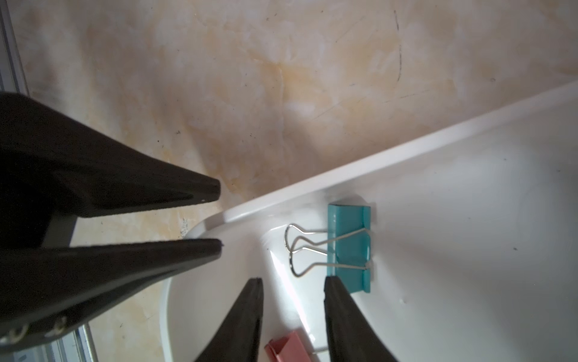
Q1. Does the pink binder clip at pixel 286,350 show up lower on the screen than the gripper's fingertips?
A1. yes

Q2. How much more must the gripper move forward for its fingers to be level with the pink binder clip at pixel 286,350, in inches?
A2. ~0.4 inches

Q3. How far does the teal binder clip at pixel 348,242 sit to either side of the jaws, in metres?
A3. 0.035 metres right

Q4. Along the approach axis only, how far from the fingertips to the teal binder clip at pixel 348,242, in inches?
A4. ~1.4 inches

